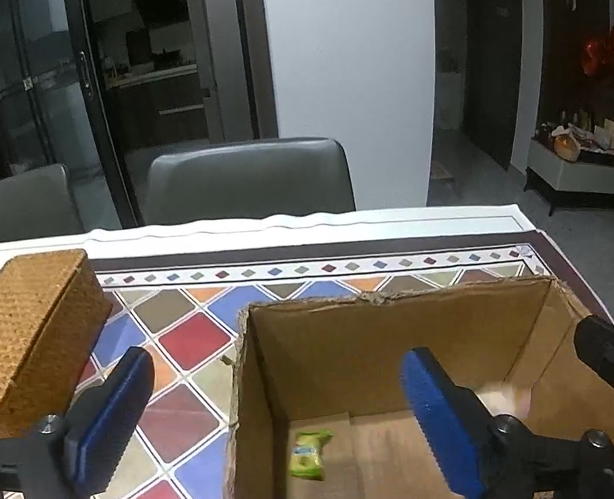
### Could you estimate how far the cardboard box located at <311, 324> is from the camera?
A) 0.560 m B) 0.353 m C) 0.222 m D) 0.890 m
C

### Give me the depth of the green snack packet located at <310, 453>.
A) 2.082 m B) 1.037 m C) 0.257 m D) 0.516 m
C

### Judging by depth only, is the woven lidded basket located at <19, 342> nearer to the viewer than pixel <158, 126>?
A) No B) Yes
B

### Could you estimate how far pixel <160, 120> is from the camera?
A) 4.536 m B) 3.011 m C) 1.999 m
B

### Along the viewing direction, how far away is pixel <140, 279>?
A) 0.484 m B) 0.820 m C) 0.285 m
A

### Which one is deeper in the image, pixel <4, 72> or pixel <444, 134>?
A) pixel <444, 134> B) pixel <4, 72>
A

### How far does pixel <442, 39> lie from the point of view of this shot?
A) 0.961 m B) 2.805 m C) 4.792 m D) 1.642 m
B

